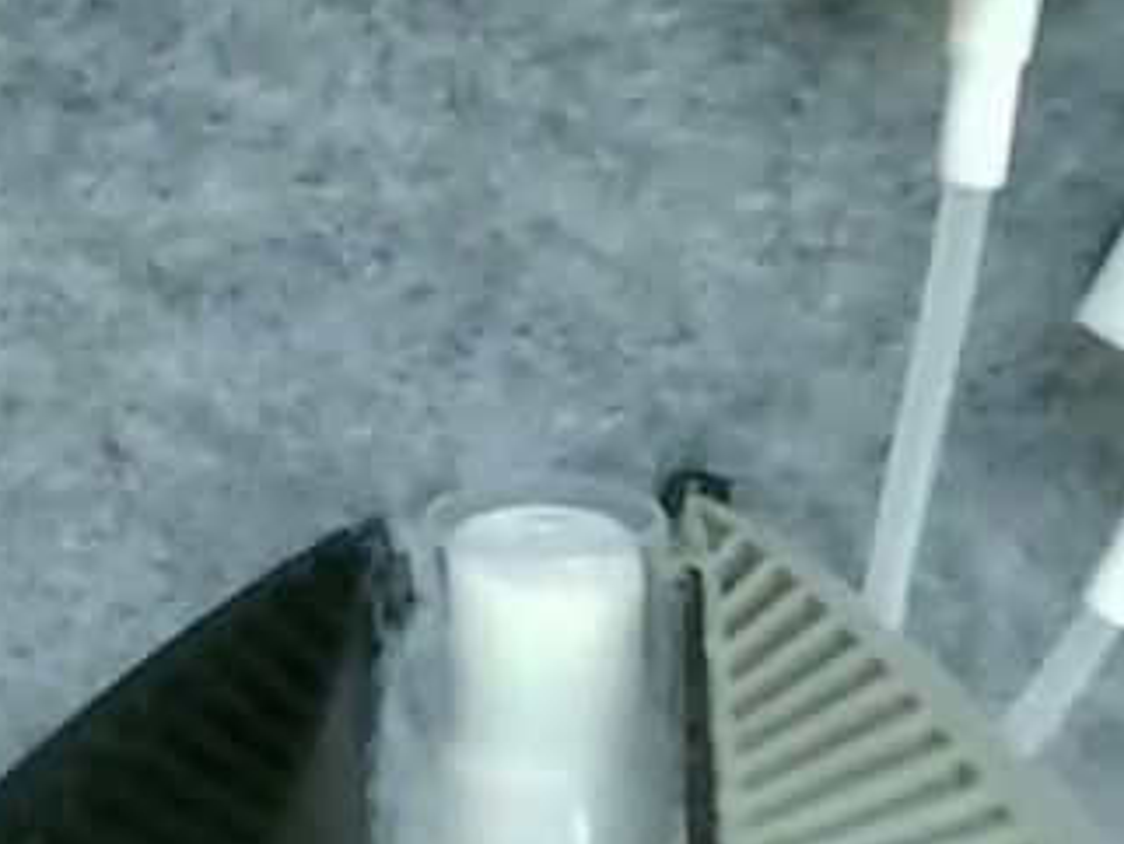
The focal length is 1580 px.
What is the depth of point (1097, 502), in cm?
11.3
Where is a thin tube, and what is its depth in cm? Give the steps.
Pixel: (961, 218)
Endpoints: (883, 618), (969, 189)
Span in pixels = √((969 − 883)² + (618 − 189)²) = 438 px
True span ≈ 3.2 cm
Distance from the camera = focal length × true span / span in pixels = 1580 × 3.2 / 438 = 11.5 cm
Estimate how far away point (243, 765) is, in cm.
10.4
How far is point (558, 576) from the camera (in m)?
0.115
